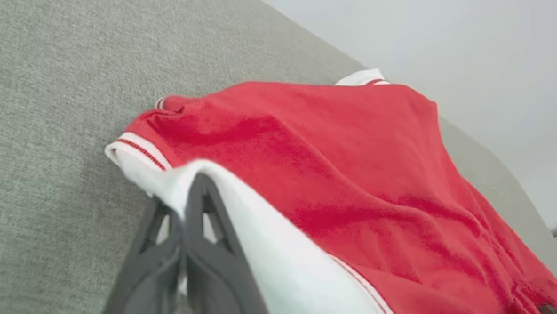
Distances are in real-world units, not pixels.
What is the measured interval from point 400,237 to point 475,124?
80.6 centimetres

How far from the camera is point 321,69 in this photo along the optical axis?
0.379 metres

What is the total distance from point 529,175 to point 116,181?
1176 millimetres

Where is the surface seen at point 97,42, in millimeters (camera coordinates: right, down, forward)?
(-85, -55, 194)

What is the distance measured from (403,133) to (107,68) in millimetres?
174

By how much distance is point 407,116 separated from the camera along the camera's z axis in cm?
29.0

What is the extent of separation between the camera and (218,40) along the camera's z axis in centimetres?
27.9

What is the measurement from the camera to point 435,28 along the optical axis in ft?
2.489

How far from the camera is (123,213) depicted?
6.22 inches

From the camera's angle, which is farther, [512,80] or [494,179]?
[512,80]

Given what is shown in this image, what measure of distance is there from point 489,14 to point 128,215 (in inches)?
29.65

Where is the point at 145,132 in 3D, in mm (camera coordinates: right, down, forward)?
(-50, -9, 159)

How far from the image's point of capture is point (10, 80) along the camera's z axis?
14.9 centimetres

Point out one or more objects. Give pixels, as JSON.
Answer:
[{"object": "white cuff", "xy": [302, 282]}]

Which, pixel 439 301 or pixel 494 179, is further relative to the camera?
pixel 494 179

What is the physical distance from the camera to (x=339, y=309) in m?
0.148

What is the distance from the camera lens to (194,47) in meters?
0.252

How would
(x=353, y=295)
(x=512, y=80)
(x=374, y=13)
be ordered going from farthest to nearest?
(x=512, y=80)
(x=374, y=13)
(x=353, y=295)
